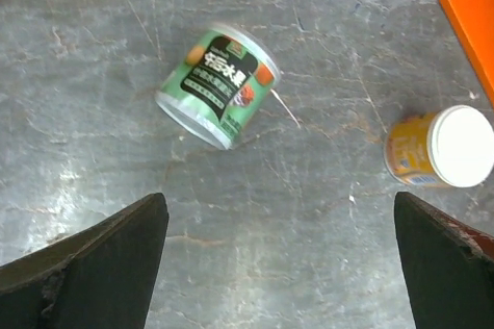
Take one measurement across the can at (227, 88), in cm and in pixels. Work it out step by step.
Real span: about 6.1 cm
Endpoints: (184, 58), (257, 109)
Span in the image = sqrt((257 - 184)^2 + (109 - 58)^2) = 89 px
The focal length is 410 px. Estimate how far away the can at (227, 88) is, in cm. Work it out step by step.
Distance from the camera = focal length * real span / span in the image = 410 * 6.1 / 89 = 28.1 cm
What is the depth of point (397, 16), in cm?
40.2
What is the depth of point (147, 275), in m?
0.127
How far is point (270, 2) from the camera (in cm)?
35.7
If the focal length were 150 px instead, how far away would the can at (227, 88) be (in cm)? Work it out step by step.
Distance from the camera = focal length * real span / span in the image = 150 * 6.1 / 89 = 10.3 cm
